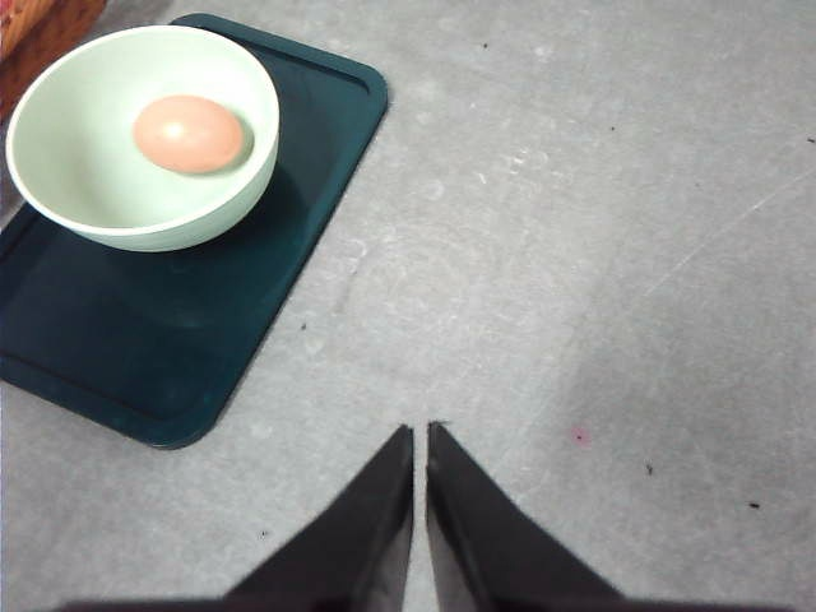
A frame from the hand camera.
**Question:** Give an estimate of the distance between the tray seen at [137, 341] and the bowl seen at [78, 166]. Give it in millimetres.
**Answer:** My estimate is 103mm.

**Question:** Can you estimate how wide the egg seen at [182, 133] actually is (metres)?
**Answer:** I'd put it at 0.058m.

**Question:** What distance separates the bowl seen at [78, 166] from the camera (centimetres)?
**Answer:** 31.9cm from the camera.

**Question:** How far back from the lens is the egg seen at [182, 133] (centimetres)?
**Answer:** It's roughly 31.7cm from the lens.

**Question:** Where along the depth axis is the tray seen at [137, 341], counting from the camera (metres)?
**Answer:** About 0.311m.

